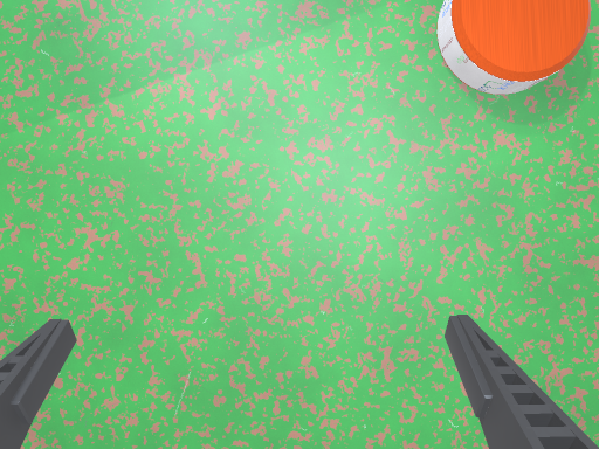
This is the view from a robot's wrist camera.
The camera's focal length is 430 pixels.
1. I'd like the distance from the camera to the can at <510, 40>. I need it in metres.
0.256
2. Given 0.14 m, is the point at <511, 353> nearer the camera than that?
No.
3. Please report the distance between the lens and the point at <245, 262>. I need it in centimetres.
28.9
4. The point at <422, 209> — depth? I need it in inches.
11.4
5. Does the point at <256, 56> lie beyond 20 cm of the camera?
Yes.
